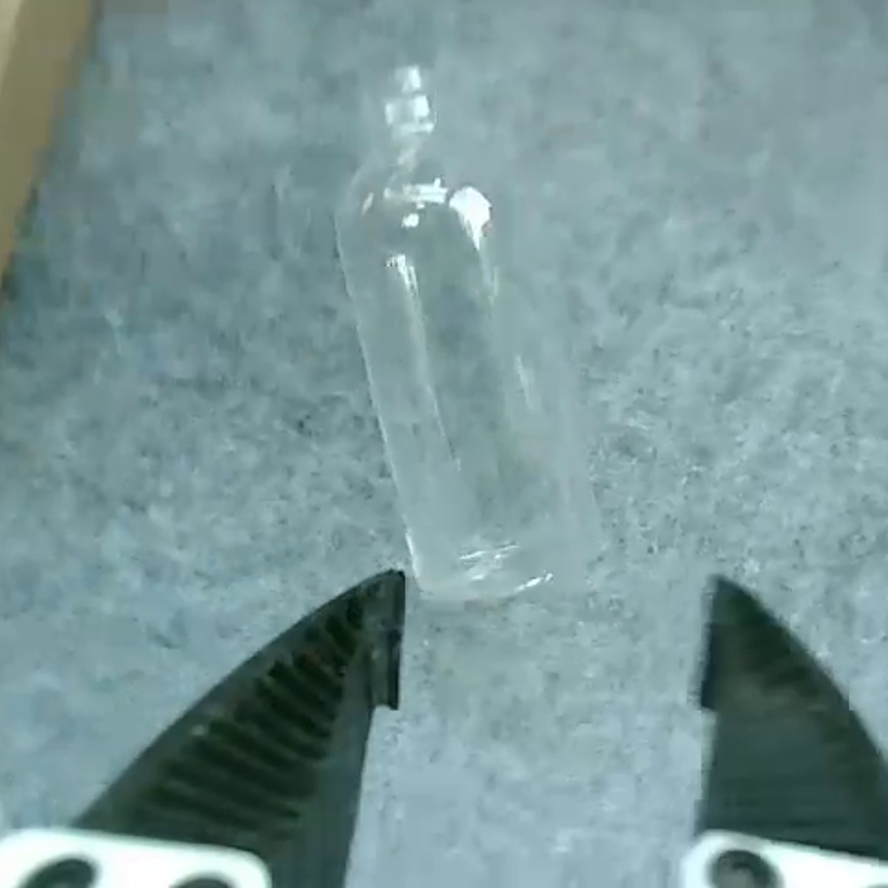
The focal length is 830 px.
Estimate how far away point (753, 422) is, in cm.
22.0
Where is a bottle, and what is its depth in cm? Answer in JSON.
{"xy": [461, 350], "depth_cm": 20.3}
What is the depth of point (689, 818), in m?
0.222
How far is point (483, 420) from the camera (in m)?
0.204
